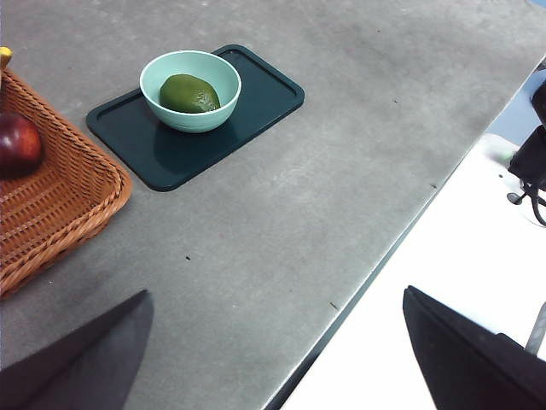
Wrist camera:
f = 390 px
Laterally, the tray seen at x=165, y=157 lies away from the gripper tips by 6in left.
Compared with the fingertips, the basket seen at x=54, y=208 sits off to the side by 9in left.
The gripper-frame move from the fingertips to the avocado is 5in left, 1in up and 15in forward.
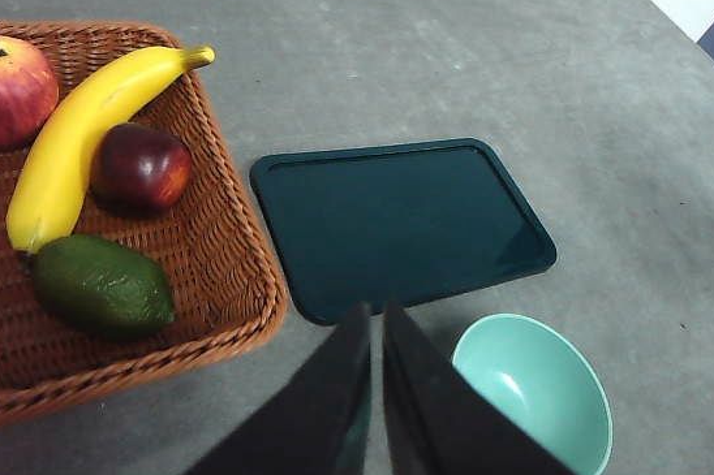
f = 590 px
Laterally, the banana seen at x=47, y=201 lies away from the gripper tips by 8in left.
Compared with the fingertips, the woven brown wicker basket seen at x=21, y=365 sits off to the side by 8in left.
